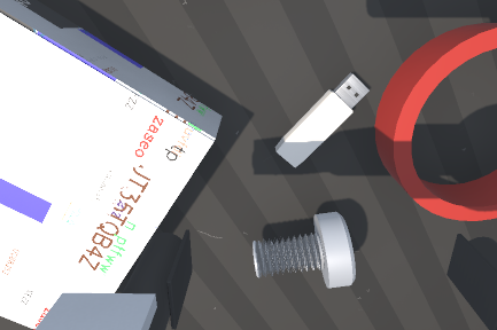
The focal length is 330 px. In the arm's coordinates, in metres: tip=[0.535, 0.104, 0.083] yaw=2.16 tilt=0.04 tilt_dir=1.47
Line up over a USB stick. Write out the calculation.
USB stick: at (321, 120)
Spot straight below the gripper: (293, 164)
Error right in the picture ~ 0.011 m
Error up in the picture ~ 0.026 m
Picture right, in the arm's axes = (cos(yaw), sin(yaw)) = (cos(2.16), sin(2.16)) = (-0.556, 0.831)
Picture up, in the arm's axes = (-sin(yaw), cos(yaw)) = (-0.831, -0.556)
Move = error right * picture right + error up * picture up = 0.011 * (-0.556, 0.831) + 0.026 * (-0.831, -0.556) = (-0.028, -0.005) m
Goal = tip + move = (0.535, 0.104) + (-0.028, -0.005) = (0.507, 0.099) m
Length of the move = sqrt((-0.028)**2 + (-0.005)**2) = 0.028 m
Lined up before the move (within 0.02 m)? 0.028 >= 0.02, so no
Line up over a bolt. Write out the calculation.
Bolt: at (312, 252)
Spot straight below the gripper: (293, 164)
Error right in the picture ~ 0.008 m
Error up in the picture ~ -0.038 m
Picture right, in the arm's axes = (cos(yaw), sin(yaw)) = (cos(2.16), sin(2.16)) = (-0.556, 0.831)
Picture up, in the arm's axes = (-sin(yaw), cos(yaw)) = (-0.831, -0.556)
Move = error right * picture right + error up * picture up = 0.008 * (-0.556, 0.831) + (-0.038) * (-0.831, -0.556) = (0.027, 0.028) m
Goal = tip + move = (0.535, 0.104) + (0.027, 0.028) = (0.562, 0.132) m
Length of the move = sqrt(0.027**2 + 0.028**2) = 0.039 m
Lined up before the move (within 0.02 m)? 0.039 >= 0.02, so no
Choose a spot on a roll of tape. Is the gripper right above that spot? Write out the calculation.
Roll of tape: at (411, 93)
Spot straight below the gripper: (293, 164)
Error right in the picture ~ 0.045 m
Error up in the picture ~ 0.043 m
Picture right, in the arm's axes = (cos(yaw), sin(yaw)) = (cos(2.16), sin(2.16)) = (-0.556, 0.831)
Picture up, in the arm's axes = (-sin(yaw), cos(yaw)) = (-0.831, -0.556)
Move = error right * picture right + error up * picture up = 0.045 * (-0.556, 0.831) + 0.043 * (-0.831, -0.556) = (-0.061, 0.013) m
Goal = tip + move = (0.535, 0.104) + (-0.061, 0.013) = (0.474, 0.117) m
Length of the move = sqrt((-0.061)**2 + 0.013**2) = 0.062 m
Lined up (within 0.02 m)? 0.062 >= 0.02, so no
